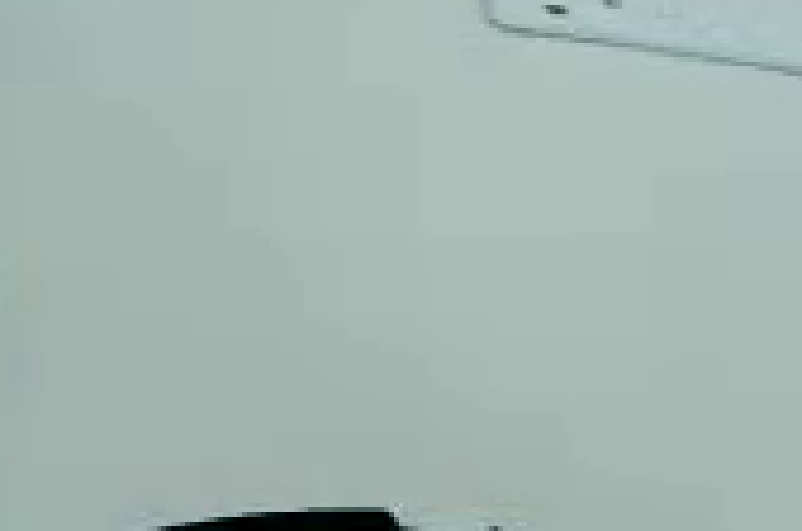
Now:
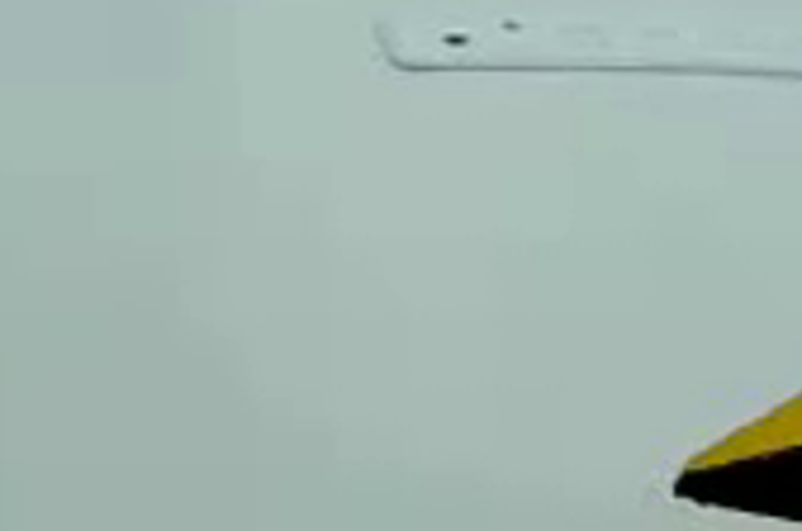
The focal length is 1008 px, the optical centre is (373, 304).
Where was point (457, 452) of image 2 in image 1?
[511, 399]
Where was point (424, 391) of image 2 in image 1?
[485, 335]
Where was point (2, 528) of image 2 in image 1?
[36, 413]
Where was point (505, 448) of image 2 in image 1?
[560, 401]
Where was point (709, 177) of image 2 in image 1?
[794, 174]
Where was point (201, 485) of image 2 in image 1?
[246, 397]
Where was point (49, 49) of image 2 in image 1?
out of view
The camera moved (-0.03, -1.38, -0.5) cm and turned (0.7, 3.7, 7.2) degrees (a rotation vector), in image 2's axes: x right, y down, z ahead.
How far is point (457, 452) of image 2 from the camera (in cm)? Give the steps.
Same point in image 1: (511, 399)
Lens distortion: small
With the camera's turn undone = (511, 399) rotated by (-0.7, -3.7, -7.2) degrees = (457, 397)
Shift in y = 397 - 452 = -55 px
Pixels from centre = 397 - 304 = 93 px
Depth = (focal length * move down - pixels from centre * move ahead) / shift = (1008 * (-1.38) - 93 * (-0.5)) / (-55) = (-1391.04 - (-46.5)) / (-55) = -1344.54 / (-55) = 24.4 cm
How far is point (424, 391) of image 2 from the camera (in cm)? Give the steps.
Same point in image 1: (485, 335)
Lens distortion: small
With the camera's turn undone = (485, 335) rotated by (-0.7, -3.7, -7.2) degrees = (423, 337)
Shift in y = 337 - 391 = -54 px
Pixels from centre = 337 - 304 = 33 px
Depth = (focal length * move down - pixels from centre * move ahead) / shift = (1008 * (-1.38) - 33 * (-0.5)) / (-54) = (-1391.04 - (-16.5)) / (-54) = -1374.54 / (-54) = 25.5 cm
